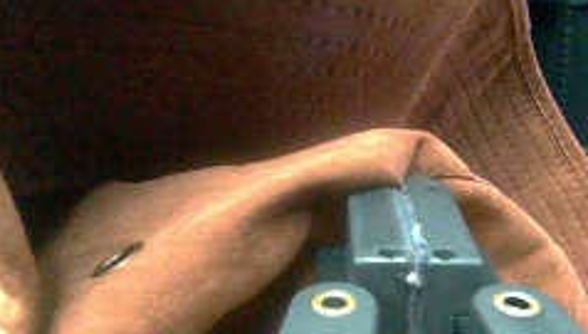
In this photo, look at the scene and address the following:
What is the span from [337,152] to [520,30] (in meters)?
0.149

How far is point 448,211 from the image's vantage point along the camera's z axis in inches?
3.85

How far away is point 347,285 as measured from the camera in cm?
7.8

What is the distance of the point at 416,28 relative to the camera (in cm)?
20.0

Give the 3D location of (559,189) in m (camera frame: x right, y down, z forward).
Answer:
(0.114, 0.009, 0.221)

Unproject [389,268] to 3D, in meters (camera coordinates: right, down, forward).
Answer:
(0.015, 0.016, 0.081)

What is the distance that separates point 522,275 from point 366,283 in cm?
7.6

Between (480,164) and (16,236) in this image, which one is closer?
(16,236)

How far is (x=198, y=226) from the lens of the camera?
0.296ft

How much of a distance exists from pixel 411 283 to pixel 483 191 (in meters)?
0.057

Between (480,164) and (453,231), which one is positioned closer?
(453,231)

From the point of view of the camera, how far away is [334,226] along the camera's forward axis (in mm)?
113

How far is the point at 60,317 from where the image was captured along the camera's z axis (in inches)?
3.24

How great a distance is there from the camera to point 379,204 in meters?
0.104

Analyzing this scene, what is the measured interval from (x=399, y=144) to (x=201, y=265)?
56mm

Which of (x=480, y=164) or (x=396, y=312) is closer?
(x=396, y=312)

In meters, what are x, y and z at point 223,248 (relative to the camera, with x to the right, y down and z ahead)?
(-0.011, 0.014, 0.089)

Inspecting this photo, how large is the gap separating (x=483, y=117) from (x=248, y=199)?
0.554ft

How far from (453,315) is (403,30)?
139 mm

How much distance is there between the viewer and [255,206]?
9.3 cm

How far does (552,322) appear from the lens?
6.7 centimetres
